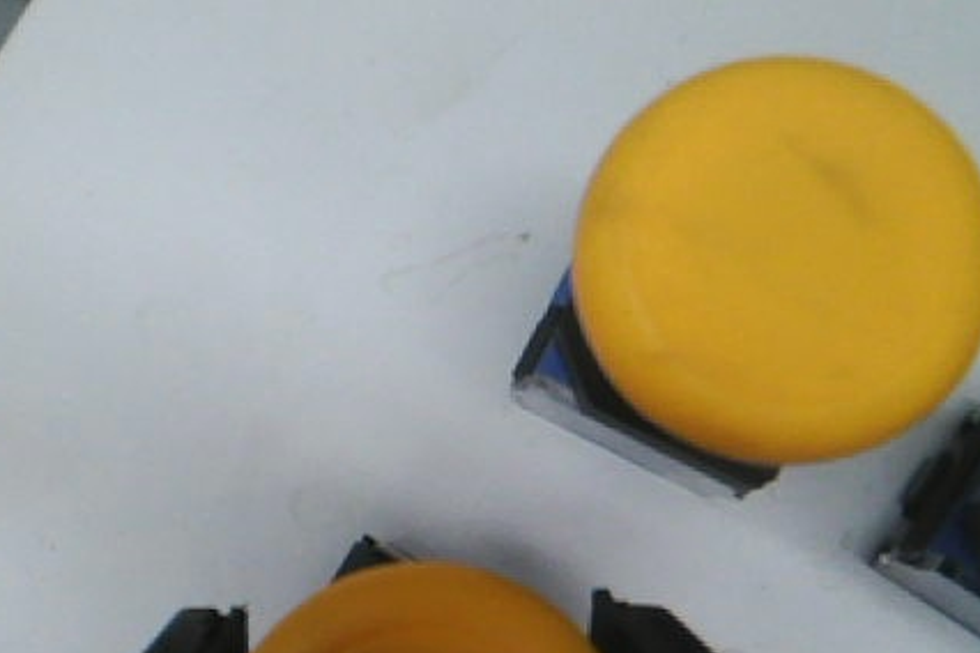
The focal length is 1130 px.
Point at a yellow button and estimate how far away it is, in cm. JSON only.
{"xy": [787, 240], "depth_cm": 10.2}
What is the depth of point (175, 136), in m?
0.185
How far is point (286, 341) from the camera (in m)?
0.181
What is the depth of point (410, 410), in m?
0.179
